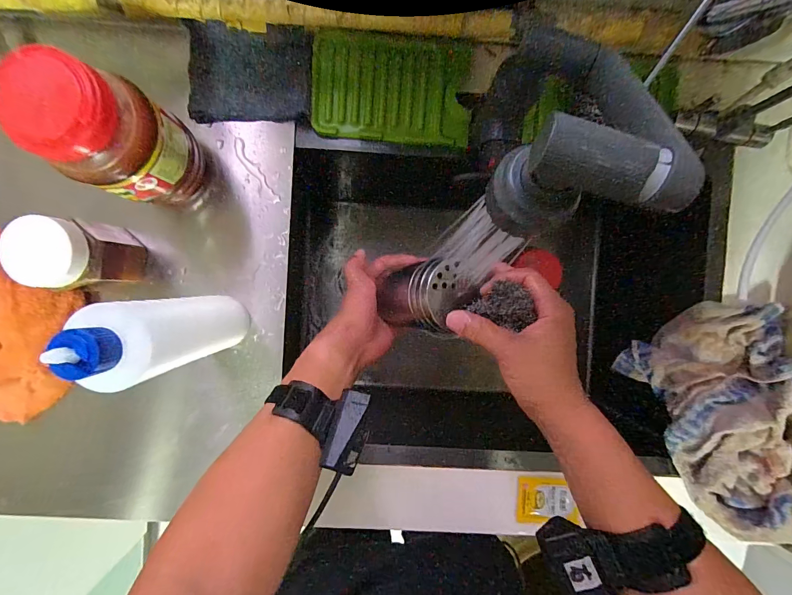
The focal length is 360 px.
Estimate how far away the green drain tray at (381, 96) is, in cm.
41.9
